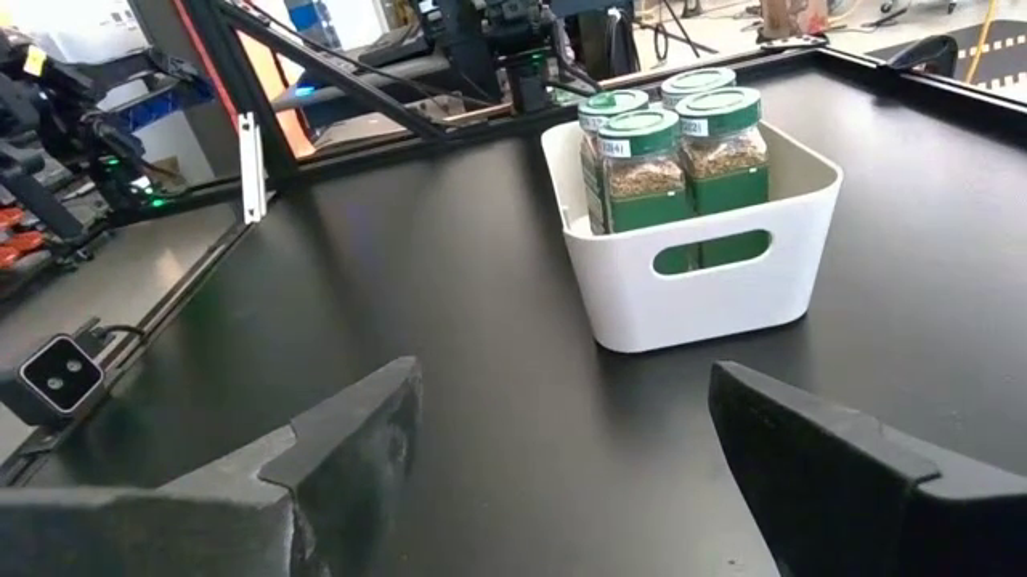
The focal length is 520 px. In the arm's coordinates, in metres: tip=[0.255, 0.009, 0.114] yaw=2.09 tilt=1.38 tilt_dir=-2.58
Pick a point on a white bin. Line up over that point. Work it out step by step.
White bin: at (653, 311)
Going straight down, the gripper lands: below the image
Gap right in the image ≈ 0.043 m
Gap up in the image ≈ 0.149 m
Image right, in the arm's axes = (cos(yaw), sin(yaw)) = (cos(2.09), sin(2.09)) = (-0.496, 0.868)
Image up, in the arm's axes = (-sin(yaw), cos(yaw)) = (-0.868, -0.496)
Move = gap right × image right + gap up × image up = 0.043 × (-0.496, 0.868) + 0.149 × (-0.868, -0.496) = (-0.151, -0.037) m
New position = tip + move = (0.255, 0.009) + (-0.151, -0.037) = (0.104, -0.028) m
Distance to move = √((-0.151)² + (-0.037)²) = 0.155 m
Lined up already (within 0.02 m)? 0.155 ≥ 0.02, so no
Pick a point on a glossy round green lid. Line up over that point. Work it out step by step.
Glossy round green lid: at (718, 112)
Going straight down, the gripper lands: below the image
Gap right in the image ≈ 0.095 m
Gap up in the image ≈ 0.198 m
Image right, in the arm's axes = (cos(yaw), sin(yaw)) = (cos(2.09), sin(2.09)) = (-0.496, 0.868)
Image up, in the arm's axes = (-sin(yaw), cos(yaw)) = (-0.868, -0.496)
Move = gap right × image right + gap up × image up = 0.095 × (-0.496, 0.868) + 0.198 × (-0.868, -0.496) = (-0.219, -0.016) m
New position = tip + move = (0.255, 0.009) + (-0.219, -0.016) = (0.036, -0.007) m
Distance to move = √((-0.219)² + (-0.016)²) = 0.220 m
Lined up already (within 0.02 m)? 0.220 ≥ 0.02, so no
